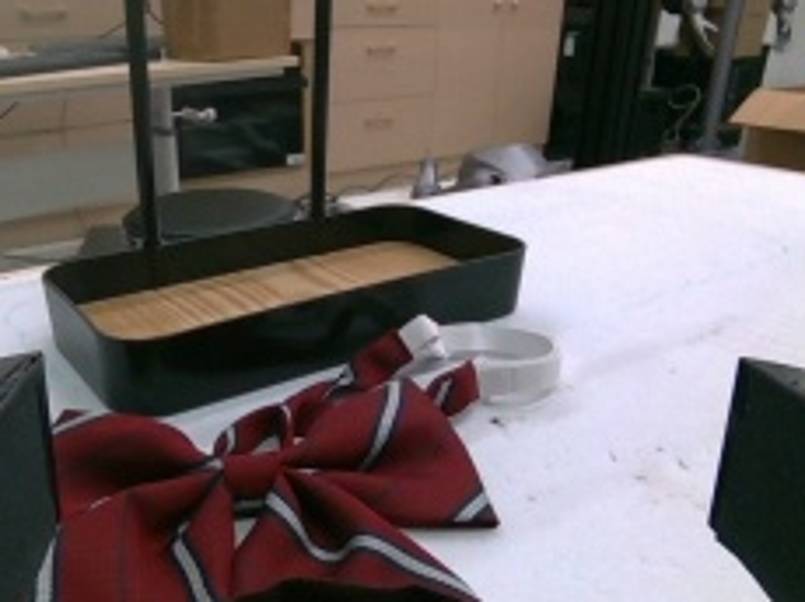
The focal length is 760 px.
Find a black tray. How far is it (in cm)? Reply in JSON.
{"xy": [162, 376], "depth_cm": 25.8}
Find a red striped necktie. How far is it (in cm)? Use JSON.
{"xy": [341, 467], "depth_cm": 22.0}
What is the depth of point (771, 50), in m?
3.62
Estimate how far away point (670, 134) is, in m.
3.50
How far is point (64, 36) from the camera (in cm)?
229.2
